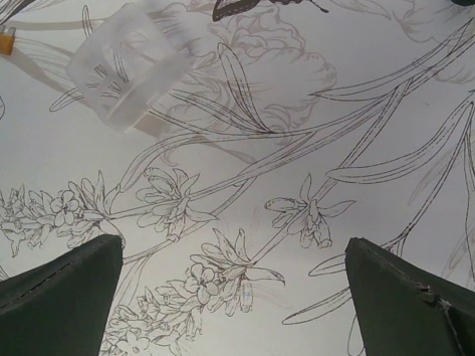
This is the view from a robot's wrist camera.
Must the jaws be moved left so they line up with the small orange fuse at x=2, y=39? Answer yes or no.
yes
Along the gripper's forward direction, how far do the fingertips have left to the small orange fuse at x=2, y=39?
around 17.4cm
